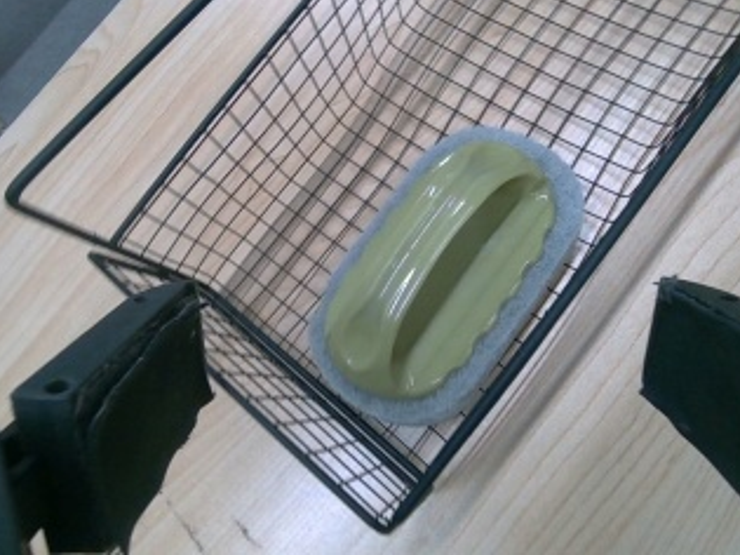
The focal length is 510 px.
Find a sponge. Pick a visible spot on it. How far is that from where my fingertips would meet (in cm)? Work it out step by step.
Where the fingertips would meet: at (412, 306), depth ≈ 11.4 cm
Sponge: at (412, 386), depth ≈ 19.5 cm
Forward = object depth − fingertip depth = 19.5 − 11.4 = 8.1 cm
Right of the fingertips ≈ 0.7 cm
Down from the fingertips ≈ 3.6 cm
Total distance = √(forward² + right² + down²) = √(8.1² + 0.7² + 3.6²) = 8.9 cm
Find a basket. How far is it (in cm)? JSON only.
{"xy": [595, 69], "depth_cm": 24.2}
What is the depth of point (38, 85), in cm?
120.2
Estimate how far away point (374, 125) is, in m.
0.266
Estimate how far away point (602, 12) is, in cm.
24.9
